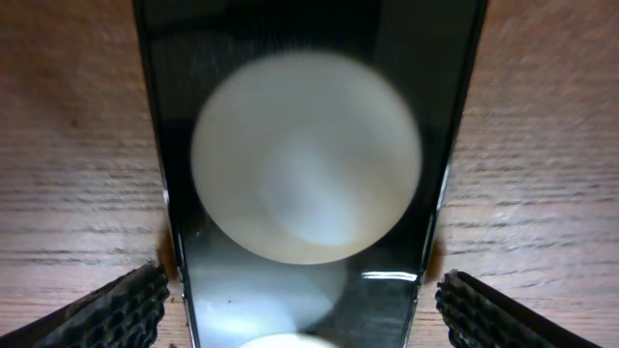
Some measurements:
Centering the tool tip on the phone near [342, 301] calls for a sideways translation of 1 centimetre to the right.
